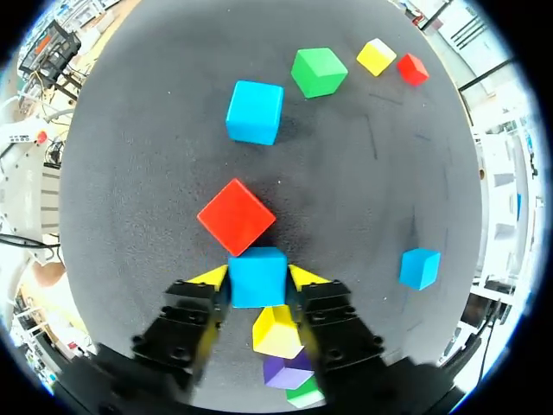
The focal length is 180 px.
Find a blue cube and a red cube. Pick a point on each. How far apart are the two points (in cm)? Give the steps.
Blue cube: pixel (257, 275), depth ≈ 8.7 cm
Red cube: pixel (235, 217), depth ≈ 8.9 cm
Difference in the image plane ≈ 3.1 cm
Depth difference = 8.9 - 8.7 = 0.2 cm
Distance = √(difference in the image plane² + depth difference²) = √(3.1² + 0.2²) = 3.1 cm
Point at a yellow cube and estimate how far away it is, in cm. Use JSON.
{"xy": [276, 330], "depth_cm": 8.6}
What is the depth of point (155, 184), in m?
0.117
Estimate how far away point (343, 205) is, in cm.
12.3
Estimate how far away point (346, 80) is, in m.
0.128
